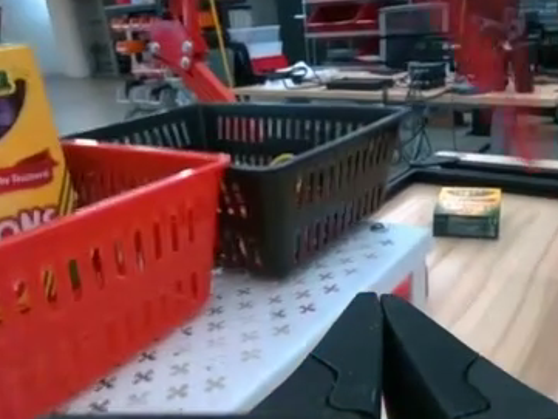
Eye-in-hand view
Q1. Which is the far one, pixel [292, 391] or pixel [444, 74]?
A1. Pixel [444, 74].

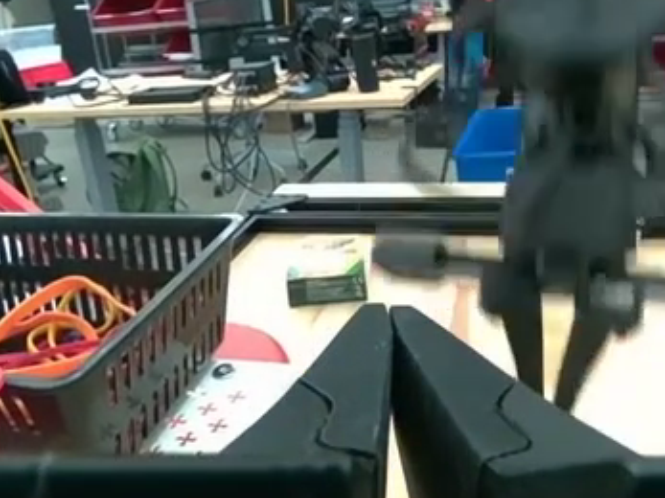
Q2. Which is the far one, pixel [363, 79] or pixel [39, 403]?
A2. Pixel [363, 79].

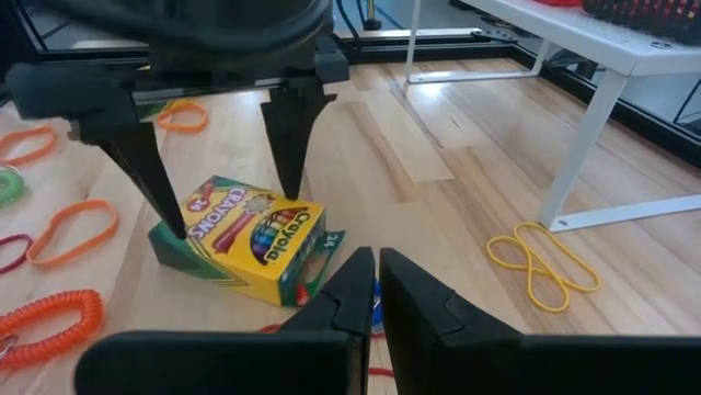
Q3. Which is the far one, pixel [256, 320] or pixel [404, 239]?
A3. Pixel [404, 239].

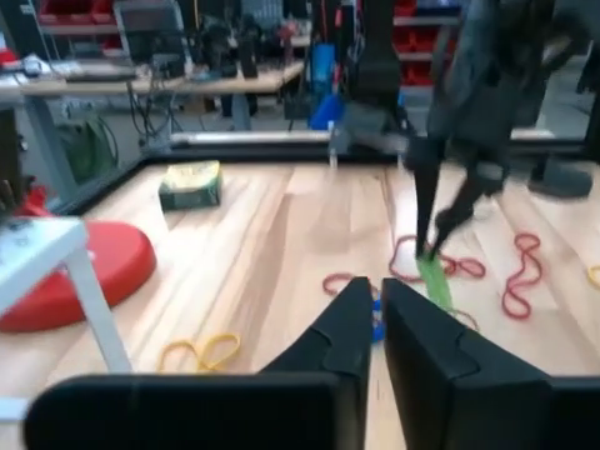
Q4. Which is the far one, pixel [211, 65] or pixel [315, 220]?
A4. Pixel [211, 65].

